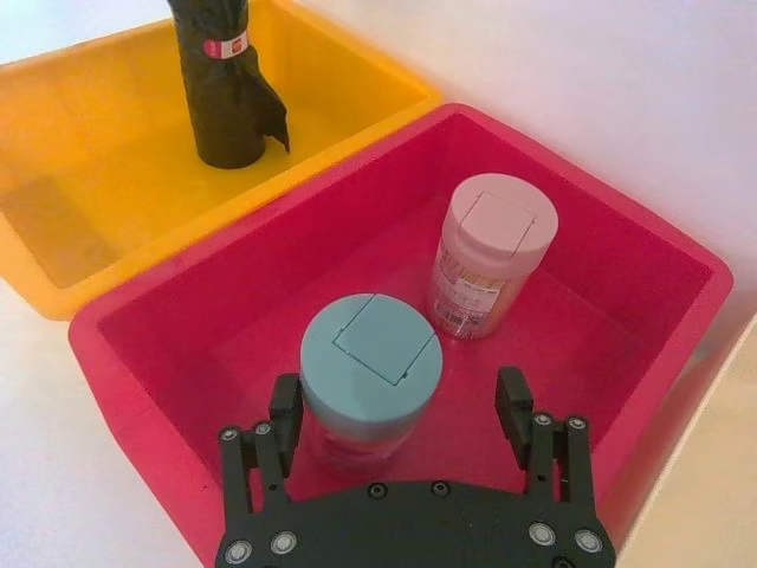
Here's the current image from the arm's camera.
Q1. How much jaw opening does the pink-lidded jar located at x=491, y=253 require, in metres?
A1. It measures about 0.045m.

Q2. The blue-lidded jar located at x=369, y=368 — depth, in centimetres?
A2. I'd say 15.0cm.

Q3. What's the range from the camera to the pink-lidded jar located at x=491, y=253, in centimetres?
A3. 19.9cm.

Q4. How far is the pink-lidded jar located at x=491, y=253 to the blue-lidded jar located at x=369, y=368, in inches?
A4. Around 3.2in, point to point.

